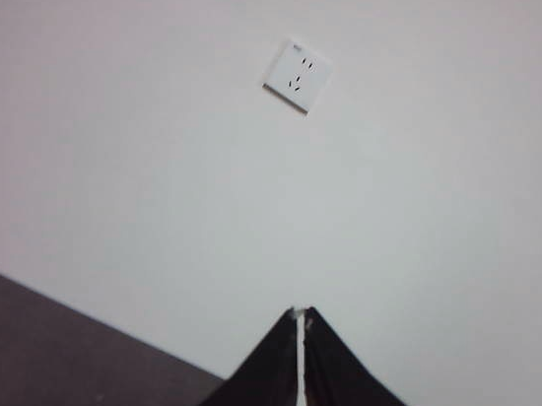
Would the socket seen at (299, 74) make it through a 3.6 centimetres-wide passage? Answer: no
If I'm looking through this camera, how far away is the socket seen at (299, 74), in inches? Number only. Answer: 28.6
